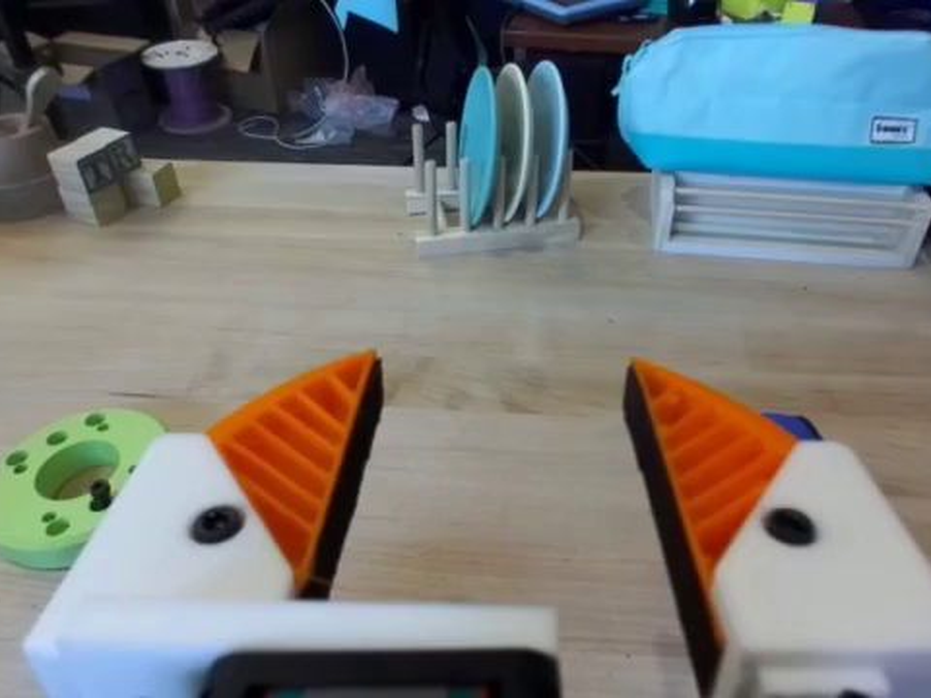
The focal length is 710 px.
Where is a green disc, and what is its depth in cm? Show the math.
Position in the image: (39, 520)
Edges: (2, 557), (105, 409)
Size in pixels = √((105 − 2)² + (557 − 409)²) = 180 px
True size ≈ 8.7 cm
Depth = focal length × true size ÷ size in pixels = 710 × 8.7 ÷ 180 = 34.3 cm
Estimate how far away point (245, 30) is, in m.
3.125
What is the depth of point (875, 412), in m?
0.408
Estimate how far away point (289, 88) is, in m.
3.262
